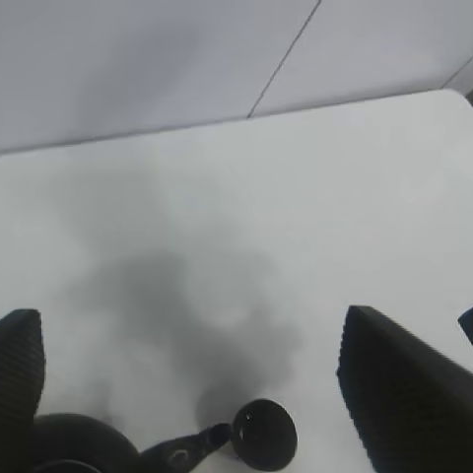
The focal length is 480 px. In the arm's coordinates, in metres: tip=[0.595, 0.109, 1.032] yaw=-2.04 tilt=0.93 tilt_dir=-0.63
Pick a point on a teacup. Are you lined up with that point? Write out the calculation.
Teacup: at (265, 434)
Going straight down, the gripper lands at: (106, 449)
Error right in the picture: about 0.133 m
Error up in the picture: about 0.020 m
Picture right, in the arm's axes = (cos(yaw), sin(yaw)) = (cos(-2.04), sin(-2.04)) = (-0.452, -0.892)
Picture up, in the arm's axes = (-sin(yaw), cos(yaw)) = (0.892, -0.452)
Move = error right * picture right + error up * picture up = 0.133 * (-0.452, -0.892) + 0.020 * (0.892, -0.452) = (-0.042, -0.128) m
New position = tip + move = (0.595, 0.109) + (-0.042, -0.128) = (0.553, -0.019) m
Distance to move = sqrt((-0.042)^2 + (-0.128)^2) = 0.135 m
Lined up (within 0.02 m)? 0.135 >= 0.02, so no
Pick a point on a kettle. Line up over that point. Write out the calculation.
Kettle: at (73, 443)
Going straight down, the gripper lands at: (106, 449)
Error right in the picture: about -0.020 m
Error up in the picture: about 0.002 m
Picture right, in the arm's axes = (cos(yaw), sin(yaw)) = (cos(-2.04), sin(-2.04)) = (-0.452, -0.892)
Picture up, in the arm's axes = (-sin(yaw), cos(yaw)) = (0.892, -0.452)
Move = error right * picture right + error up * picture up = -0.020 * (-0.452, -0.892) + 0.002 * (0.892, -0.452) = (0.011, 0.017) m
New position = tip + move = (0.595, 0.109) + (0.011, 0.017) = (0.606, 0.126) m
Distance to move = sqrt(0.011^2 + 0.017^2) = 0.02025 m
Lined up already (within 0.02 m)? 0.02025 >= 0.02, so no
